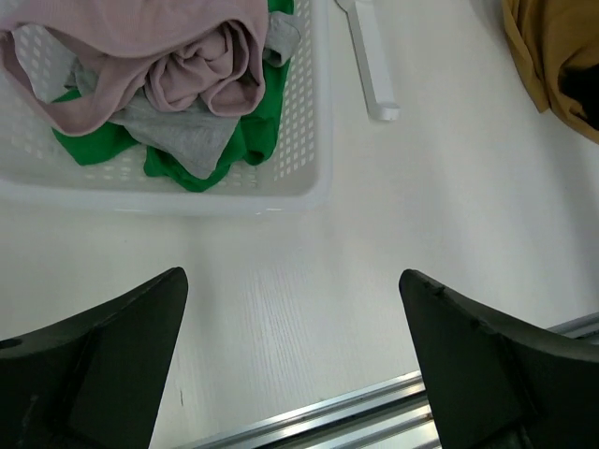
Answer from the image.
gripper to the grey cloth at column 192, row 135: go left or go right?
Left.
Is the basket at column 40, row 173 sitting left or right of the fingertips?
Left.
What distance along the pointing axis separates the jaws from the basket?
5.7 inches.
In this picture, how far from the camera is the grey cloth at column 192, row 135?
12.3 inches.
